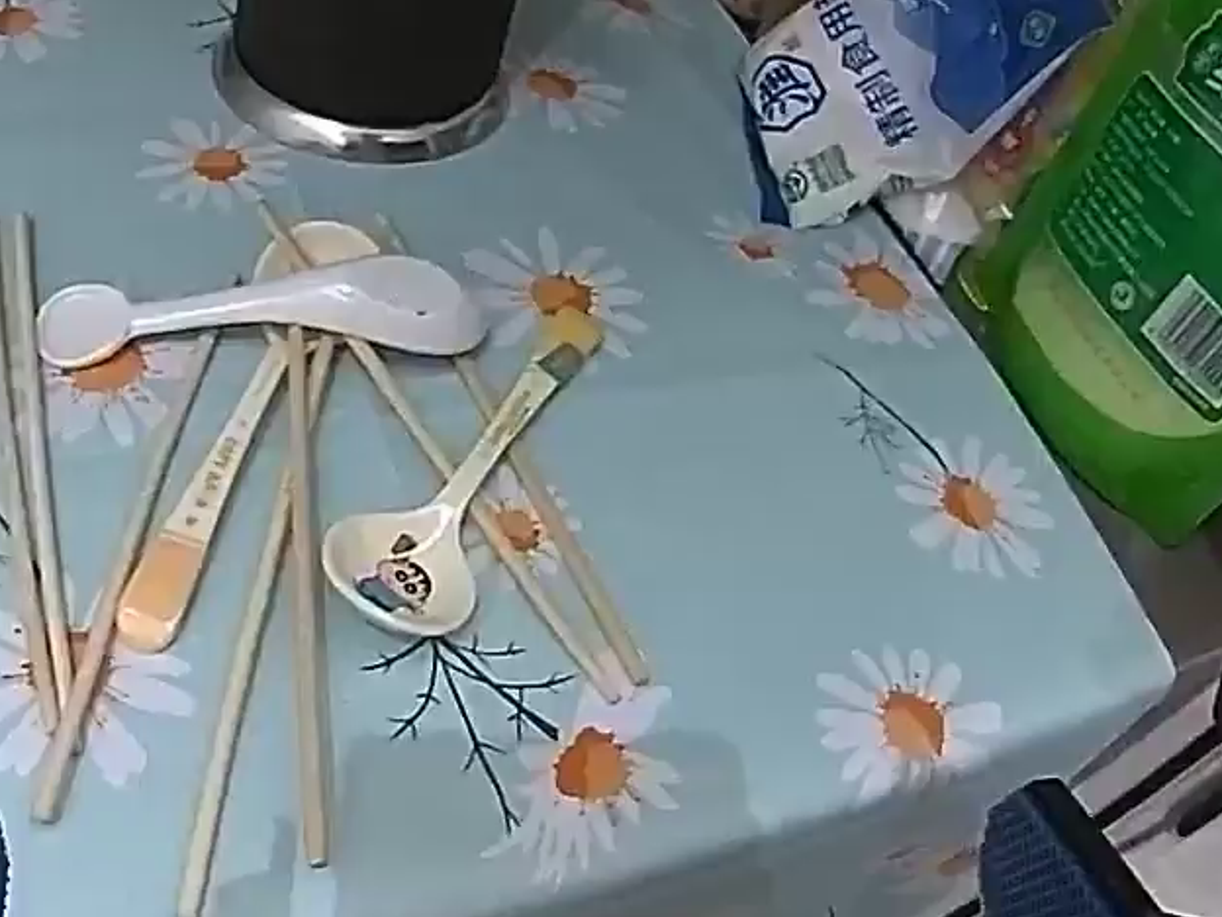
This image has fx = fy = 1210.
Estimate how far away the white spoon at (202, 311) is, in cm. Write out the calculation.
Real size: about 13.6 cm
Opposite edges: (39, 317), (475, 303)
Size in pixels = sqrt((475 - 39)^2 + (317 - 303)^2) = 436 px
Distance = focal length * real size / size in pixels = 1210 * 13.6 / 436 = 37.7 cm
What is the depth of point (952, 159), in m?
0.45
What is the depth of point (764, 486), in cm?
37.8
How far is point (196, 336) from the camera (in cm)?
36.7
